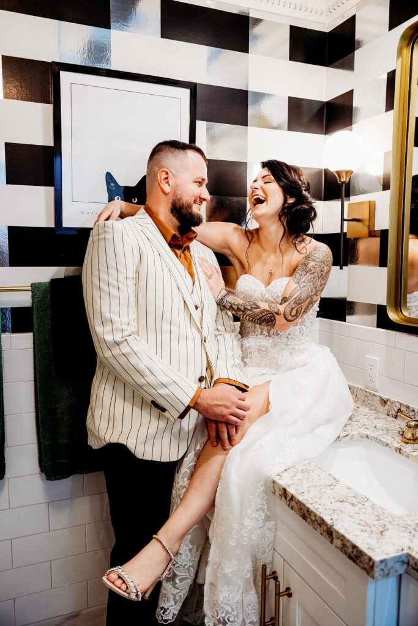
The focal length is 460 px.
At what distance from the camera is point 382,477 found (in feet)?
4.96

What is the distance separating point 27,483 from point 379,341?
4.87ft

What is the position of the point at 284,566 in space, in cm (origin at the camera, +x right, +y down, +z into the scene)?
(21, 71, 128)

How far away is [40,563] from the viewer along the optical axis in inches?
70.9

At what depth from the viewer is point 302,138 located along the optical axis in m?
2.07

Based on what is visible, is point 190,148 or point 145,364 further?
point 190,148

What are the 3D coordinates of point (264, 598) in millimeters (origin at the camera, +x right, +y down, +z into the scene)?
(157, 817, 1303)

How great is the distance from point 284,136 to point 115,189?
814 mm

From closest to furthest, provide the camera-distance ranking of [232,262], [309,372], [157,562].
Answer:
[157,562], [309,372], [232,262]

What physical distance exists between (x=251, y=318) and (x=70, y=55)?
1.17 meters

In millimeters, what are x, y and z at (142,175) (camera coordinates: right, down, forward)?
(-261, -537, 1783)

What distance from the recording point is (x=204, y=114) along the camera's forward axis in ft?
6.17

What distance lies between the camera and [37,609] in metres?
1.82

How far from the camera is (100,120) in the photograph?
1712 millimetres

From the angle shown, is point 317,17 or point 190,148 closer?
point 190,148

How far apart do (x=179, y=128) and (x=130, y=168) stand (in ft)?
0.86

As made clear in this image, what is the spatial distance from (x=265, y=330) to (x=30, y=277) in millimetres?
909

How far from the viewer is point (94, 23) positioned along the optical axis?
1697 mm

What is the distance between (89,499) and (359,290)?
1.42m

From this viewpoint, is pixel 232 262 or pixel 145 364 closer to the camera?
pixel 145 364

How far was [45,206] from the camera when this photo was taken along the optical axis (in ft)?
5.56

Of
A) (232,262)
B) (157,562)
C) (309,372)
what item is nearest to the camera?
(157,562)

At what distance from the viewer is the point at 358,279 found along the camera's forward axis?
6.36ft
